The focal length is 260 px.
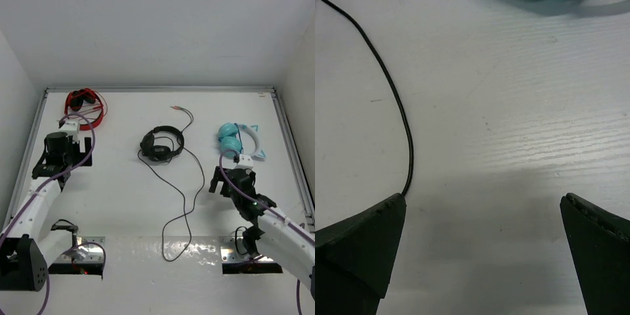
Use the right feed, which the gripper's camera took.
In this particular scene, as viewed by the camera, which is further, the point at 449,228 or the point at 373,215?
the point at 449,228

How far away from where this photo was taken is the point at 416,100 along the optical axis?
0.212 meters

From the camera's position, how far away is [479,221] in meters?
0.195

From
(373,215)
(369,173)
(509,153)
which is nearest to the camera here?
(373,215)

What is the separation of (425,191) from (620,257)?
0.150m

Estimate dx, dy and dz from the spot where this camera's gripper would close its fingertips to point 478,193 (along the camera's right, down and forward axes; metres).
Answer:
(-0.002, 0.003, 0.048)

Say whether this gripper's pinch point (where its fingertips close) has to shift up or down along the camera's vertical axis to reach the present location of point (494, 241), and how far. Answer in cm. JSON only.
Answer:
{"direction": "down", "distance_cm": 3.8}

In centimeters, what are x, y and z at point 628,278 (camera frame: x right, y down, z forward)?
(4.9, 3.8, 7.8)

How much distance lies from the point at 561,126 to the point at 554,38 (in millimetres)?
69

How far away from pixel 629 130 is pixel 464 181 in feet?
0.413

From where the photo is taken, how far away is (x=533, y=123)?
0.629ft

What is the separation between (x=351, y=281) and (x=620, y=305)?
0.301 feet

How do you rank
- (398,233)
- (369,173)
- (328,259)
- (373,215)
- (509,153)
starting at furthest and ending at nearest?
(369,173), (509,153), (398,233), (373,215), (328,259)

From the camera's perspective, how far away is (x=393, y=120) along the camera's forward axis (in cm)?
21.4

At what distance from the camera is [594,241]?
0.101 m

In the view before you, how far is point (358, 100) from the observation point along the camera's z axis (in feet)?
0.729

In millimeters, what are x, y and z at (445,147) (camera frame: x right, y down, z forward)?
(-21, -8, 204)

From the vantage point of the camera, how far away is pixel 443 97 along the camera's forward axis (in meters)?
0.207

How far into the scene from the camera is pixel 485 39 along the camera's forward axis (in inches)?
8.02

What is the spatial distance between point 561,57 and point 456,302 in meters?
0.202

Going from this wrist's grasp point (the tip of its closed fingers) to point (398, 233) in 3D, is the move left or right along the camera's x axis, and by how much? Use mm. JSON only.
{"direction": "left", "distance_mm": 45}

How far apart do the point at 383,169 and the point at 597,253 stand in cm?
16.9

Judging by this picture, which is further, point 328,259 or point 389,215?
point 389,215

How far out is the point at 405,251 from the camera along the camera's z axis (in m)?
0.205

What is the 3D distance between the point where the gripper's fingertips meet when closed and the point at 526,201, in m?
0.053

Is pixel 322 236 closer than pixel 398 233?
Yes

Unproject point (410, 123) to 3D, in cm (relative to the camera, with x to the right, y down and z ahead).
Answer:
(-5.0, -2.8, 21.1)
